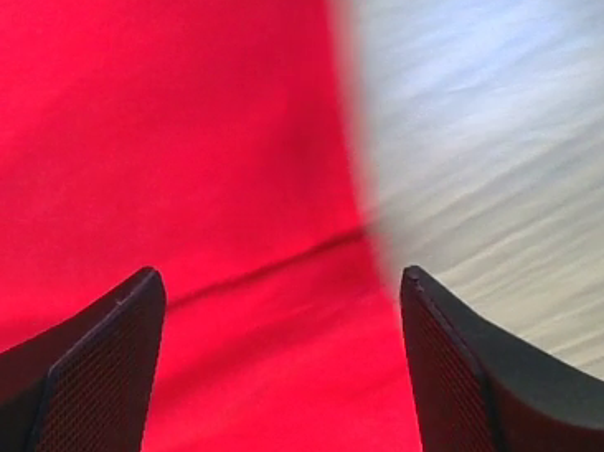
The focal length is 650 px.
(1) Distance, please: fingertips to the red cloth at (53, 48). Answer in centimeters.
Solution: It's 9.3 centimeters.
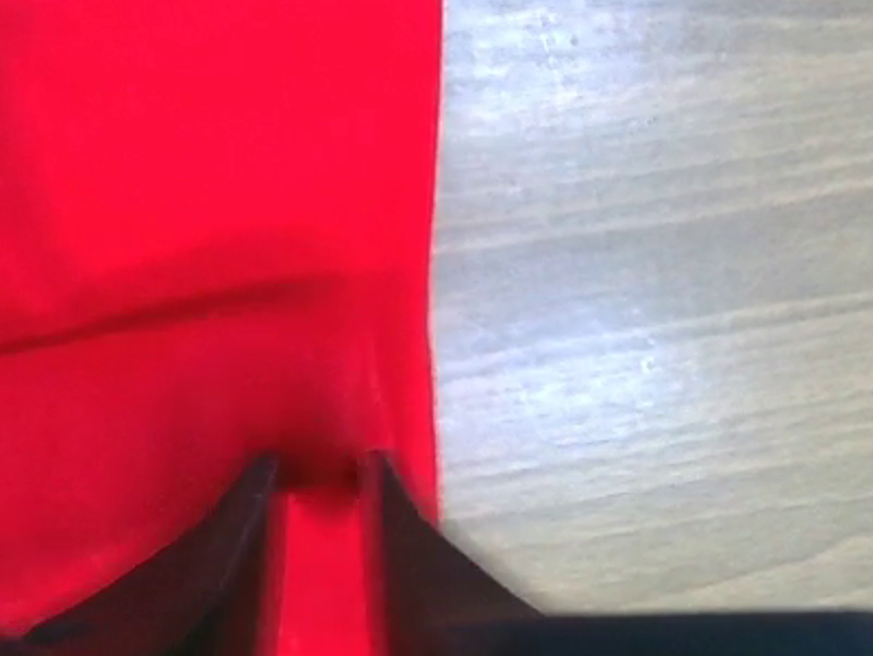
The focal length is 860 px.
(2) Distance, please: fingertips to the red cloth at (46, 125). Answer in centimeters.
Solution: It's 8.4 centimeters.
